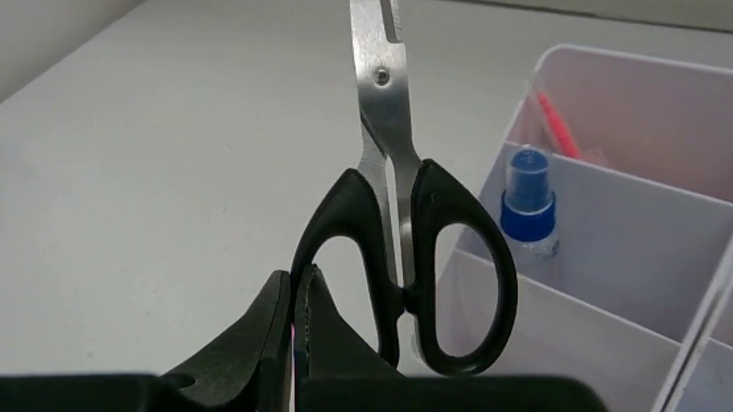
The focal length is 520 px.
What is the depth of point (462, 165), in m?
0.392
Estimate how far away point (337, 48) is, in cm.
54.9
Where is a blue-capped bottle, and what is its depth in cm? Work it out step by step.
Pixel: (528, 202)
Edges: (501, 218), (555, 213)
Size in pixels = sqrt((555 - 501)^2 + (218 - 213)^2) = 54 px
Actual size ≈ 2.1 cm
Distance = focal length * actual size / size in pixels = 520 * 2.1 / 54 = 20.2 cm
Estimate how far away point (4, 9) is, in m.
0.687
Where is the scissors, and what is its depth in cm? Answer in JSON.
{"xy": [435, 202], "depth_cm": 14.1}
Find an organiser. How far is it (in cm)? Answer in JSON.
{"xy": [616, 318], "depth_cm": 19.4}
